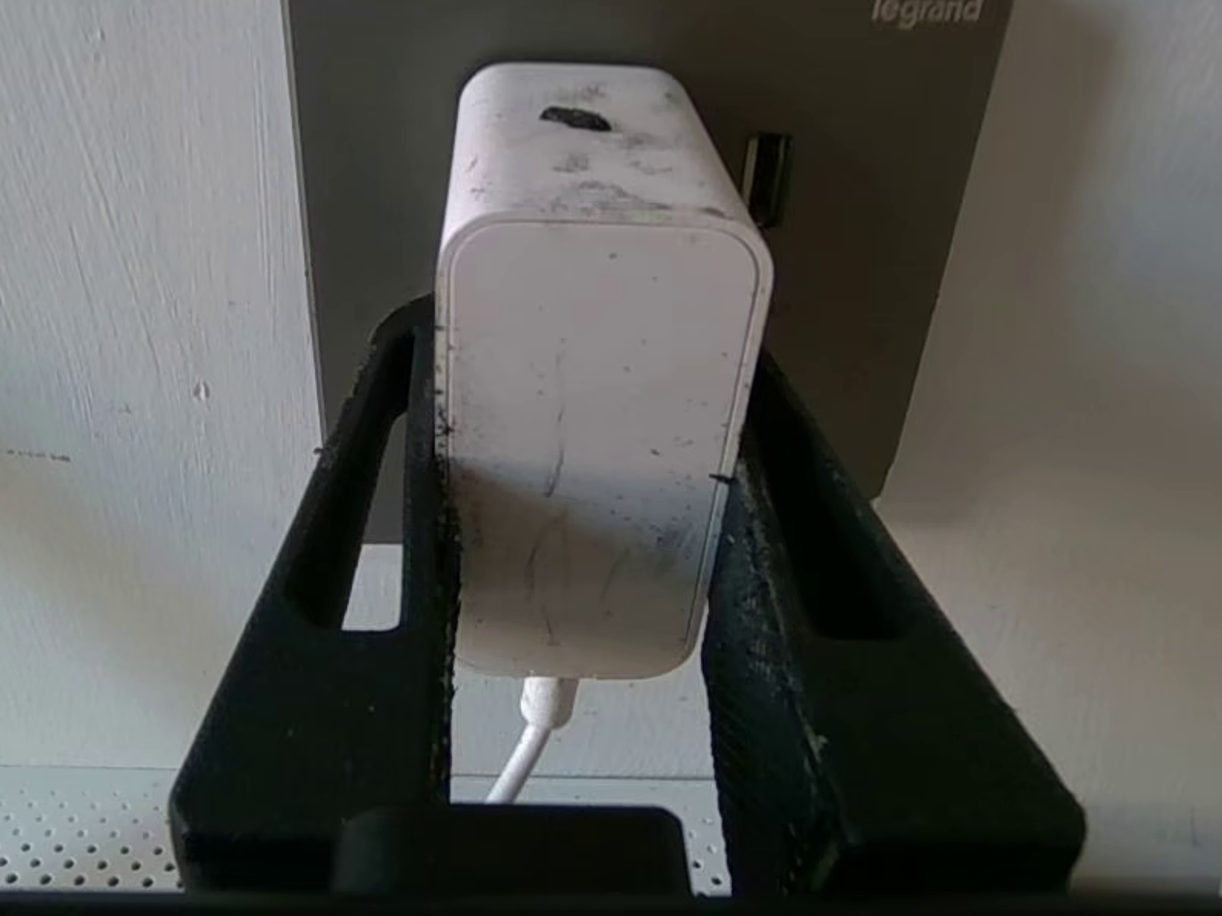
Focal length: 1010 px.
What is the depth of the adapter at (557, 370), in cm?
9.3
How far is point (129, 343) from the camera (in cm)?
15.2
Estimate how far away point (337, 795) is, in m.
0.065
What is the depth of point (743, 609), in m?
0.091
